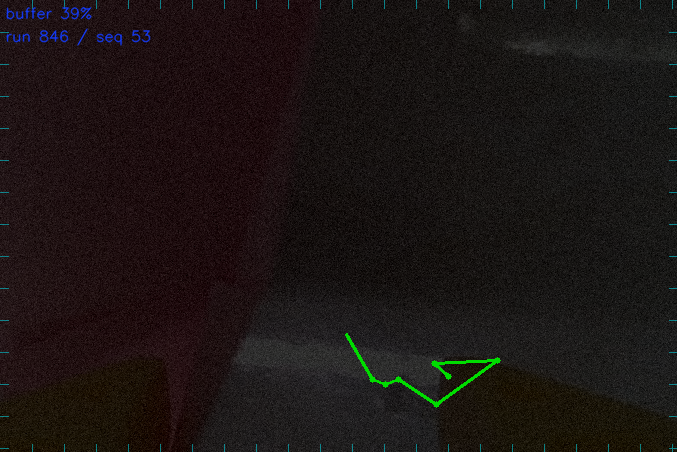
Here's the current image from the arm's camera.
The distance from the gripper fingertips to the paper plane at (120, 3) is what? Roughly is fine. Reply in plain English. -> Around 0.06 m to the paper plane at (120, 3).
